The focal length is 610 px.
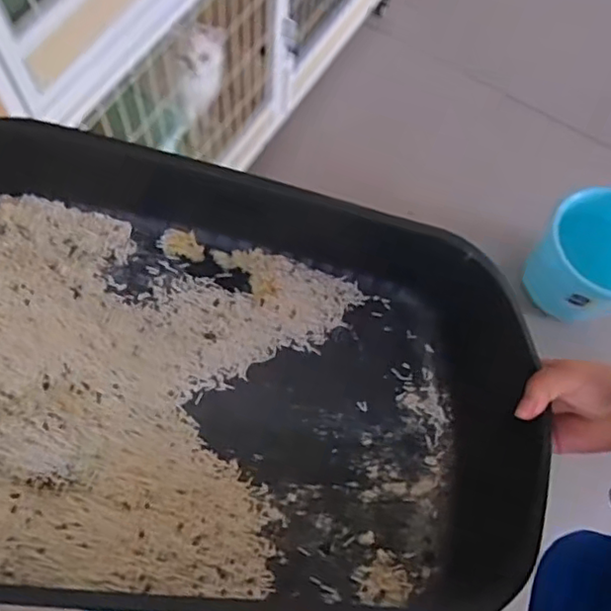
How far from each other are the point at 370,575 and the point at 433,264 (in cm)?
24.7

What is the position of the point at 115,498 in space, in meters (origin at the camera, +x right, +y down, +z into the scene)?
(-0.127, 0.129, 0.405)

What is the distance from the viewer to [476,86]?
1616mm

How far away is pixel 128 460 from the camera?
1.381 feet

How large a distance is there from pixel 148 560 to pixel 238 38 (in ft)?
2.973

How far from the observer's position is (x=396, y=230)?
0.487 metres

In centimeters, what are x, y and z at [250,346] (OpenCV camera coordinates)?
(-4.5, 3.4, 50.3)

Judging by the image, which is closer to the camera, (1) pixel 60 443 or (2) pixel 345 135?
(1) pixel 60 443

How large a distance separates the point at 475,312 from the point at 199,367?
246mm

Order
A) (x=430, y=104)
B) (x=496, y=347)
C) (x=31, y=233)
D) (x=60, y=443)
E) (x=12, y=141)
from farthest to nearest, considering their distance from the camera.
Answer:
(x=430, y=104), (x=496, y=347), (x=31, y=233), (x=12, y=141), (x=60, y=443)

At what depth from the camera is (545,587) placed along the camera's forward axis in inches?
20.43

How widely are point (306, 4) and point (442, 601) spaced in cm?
114.1

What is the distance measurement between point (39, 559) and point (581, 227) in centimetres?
119.5

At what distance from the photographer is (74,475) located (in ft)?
1.314

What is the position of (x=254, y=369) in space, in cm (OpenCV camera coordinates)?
(-4.1, 5.2, 49.5)

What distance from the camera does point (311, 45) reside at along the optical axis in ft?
4.465

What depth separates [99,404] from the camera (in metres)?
0.435

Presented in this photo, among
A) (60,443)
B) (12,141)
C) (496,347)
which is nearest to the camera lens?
(60,443)

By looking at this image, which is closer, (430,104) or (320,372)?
(320,372)

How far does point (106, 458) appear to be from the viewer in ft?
1.359

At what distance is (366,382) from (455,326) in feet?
0.331

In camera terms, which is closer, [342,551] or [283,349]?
[342,551]

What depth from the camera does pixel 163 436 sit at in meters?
0.446
